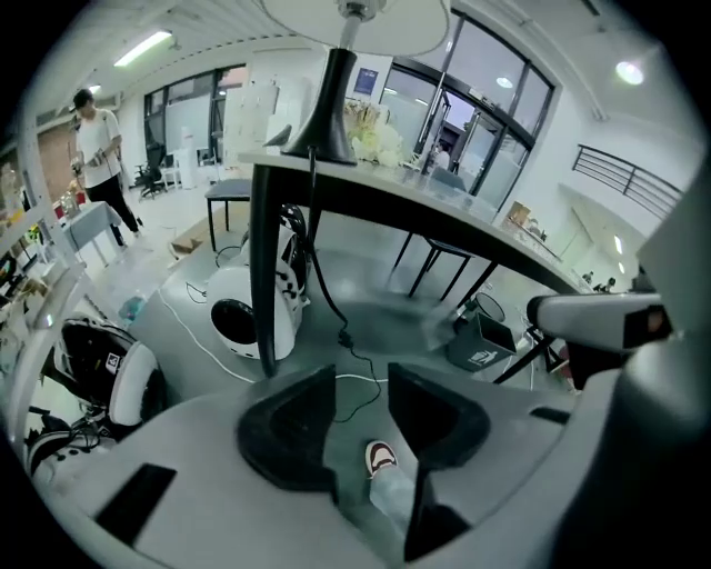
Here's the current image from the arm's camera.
[request] Checking: how far is the black table leg at 263,278 from my camera right now? I need it in m. Leave out the unit.
[reply] 0.262
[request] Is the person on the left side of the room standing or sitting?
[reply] The person on the left is standing.
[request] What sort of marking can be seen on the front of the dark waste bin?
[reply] There is a pale printed symbol with some lettering on the front of the bin.
[request] What's the camera depth reading for the point at 491,182? I need it in m. Leave out the unit.
[reply] 2.859
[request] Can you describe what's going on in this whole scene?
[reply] This is a wide, fisheye view of a bright indoor workspace with white walls and large dark-framed windows. A table with a lamp on it stands in the middle, with rounded black-and-white equipment on the floor around it and a person in a white T-shirt at the left. Dark gripper jaws fill the bottom of the view, with someone's shoe visible between them.
